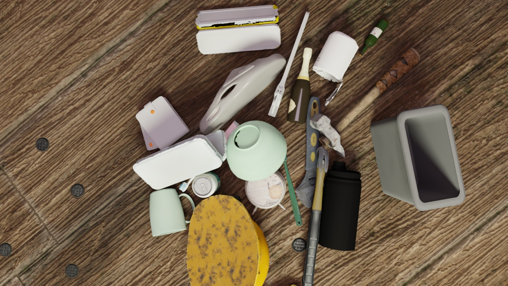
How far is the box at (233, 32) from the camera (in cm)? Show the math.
Edges: (196, 34), (279, 27)
True size across the line of sight: about 20.7 cm
Size in pixels = sqrt((279 - 196)^2 + (34 - 27)^2) = 83 px
Focal length: about 360 px
Distance from the camera = focal length * true size / size in pixels = 360 * 20.7 / 83 = 89.8 cm
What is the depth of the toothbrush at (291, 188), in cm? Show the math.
Edges: (283, 160), (300, 225)
True size across the line of sight: about 16.6 cm
Size in pixels = sqrt((300 - 283)^2 + (225 - 160)^2) = 67 px
Distance from the camera = focal length * true size / size in pixels = 360 * 16.6 / 67 = 89.2 cm
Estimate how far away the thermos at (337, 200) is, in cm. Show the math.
Edges: (344, 162), (335, 249)
True size across the line of sight: about 20.9 cm
Size in pixels = sqrt((344 - 335)^2 + (249 - 162)^2) = 87 px
Distance from the camera = focal length * true size / size in pixels = 360 * 20.9 / 87 = 86.5 cm
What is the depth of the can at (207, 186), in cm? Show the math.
Edges: (191, 184), (220, 184)
True size across the line of sight: about 6.9 cm
Size in pixels = 220 - 191 = 29 px
Distance from the camera = focal length * true size / size in pixels = 360 * 6.9 / 29 = 85.7 cm
